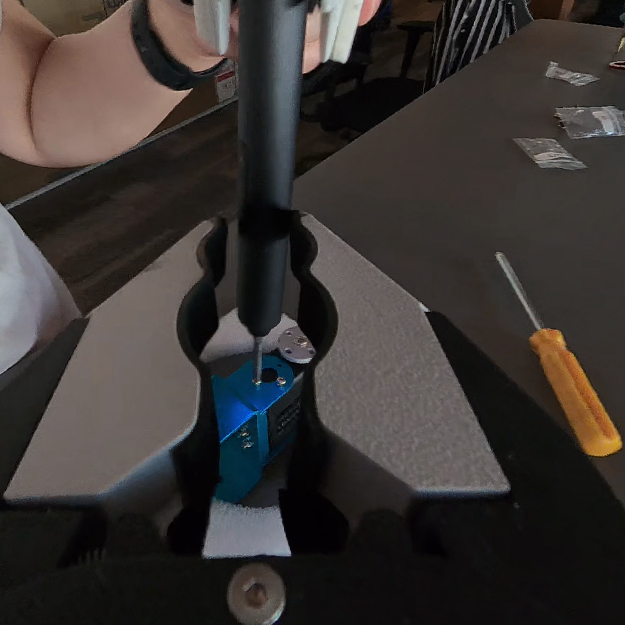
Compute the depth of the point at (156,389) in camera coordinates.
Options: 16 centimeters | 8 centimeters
8 centimeters
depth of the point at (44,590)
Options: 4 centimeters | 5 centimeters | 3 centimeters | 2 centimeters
5 centimeters
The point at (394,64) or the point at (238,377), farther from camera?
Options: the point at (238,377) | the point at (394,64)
the point at (394,64)
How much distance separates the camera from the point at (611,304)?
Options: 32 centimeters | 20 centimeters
32 centimeters
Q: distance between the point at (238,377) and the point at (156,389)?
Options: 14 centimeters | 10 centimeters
14 centimeters
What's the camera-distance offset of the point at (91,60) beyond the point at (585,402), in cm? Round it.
5 centimeters
